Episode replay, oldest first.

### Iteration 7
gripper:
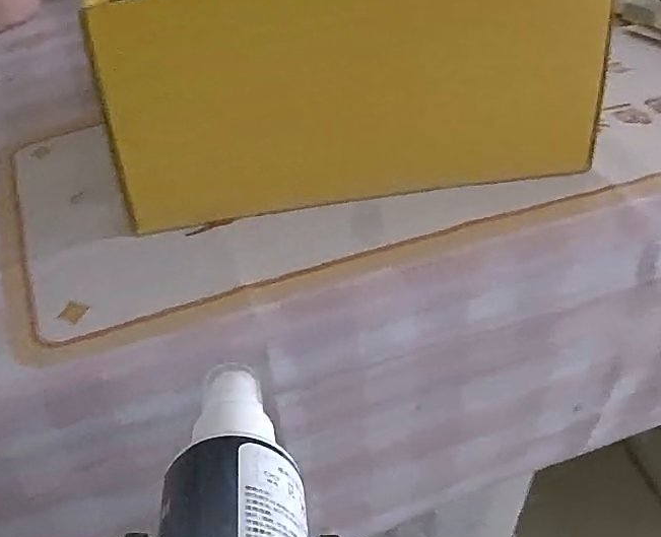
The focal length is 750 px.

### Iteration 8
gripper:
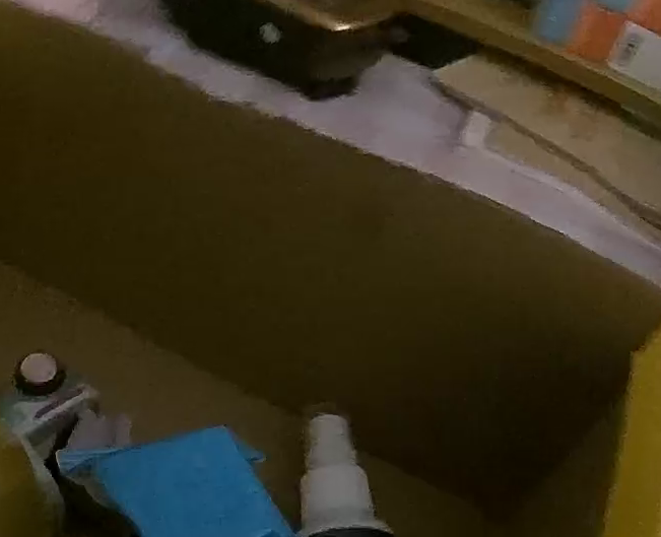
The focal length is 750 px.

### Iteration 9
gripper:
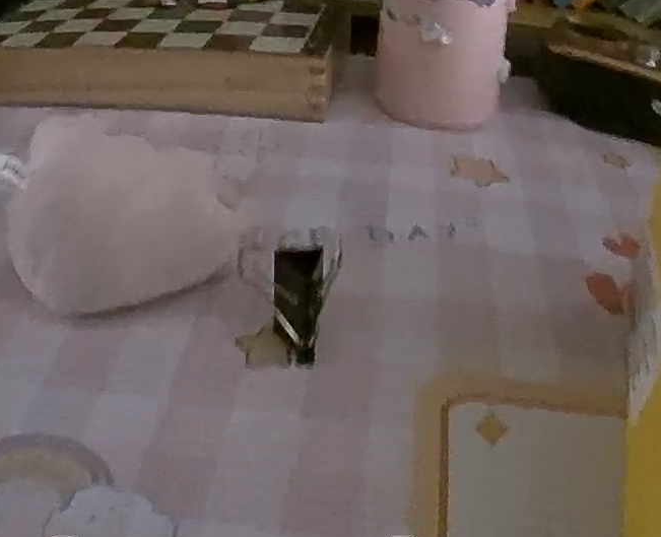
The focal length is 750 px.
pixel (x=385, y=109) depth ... 20 inches
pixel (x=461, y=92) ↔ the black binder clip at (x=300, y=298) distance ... 10 inches
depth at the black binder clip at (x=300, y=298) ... 12 inches
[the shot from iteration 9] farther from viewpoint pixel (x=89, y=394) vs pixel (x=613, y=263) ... pixel (x=613, y=263)
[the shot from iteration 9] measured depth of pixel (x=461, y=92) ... 19 inches
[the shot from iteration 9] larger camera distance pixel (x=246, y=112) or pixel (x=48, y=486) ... pixel (x=246, y=112)
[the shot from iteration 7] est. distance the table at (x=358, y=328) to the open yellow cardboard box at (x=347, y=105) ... 4 inches
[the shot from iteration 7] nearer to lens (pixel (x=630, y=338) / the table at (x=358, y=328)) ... the table at (x=358, y=328)
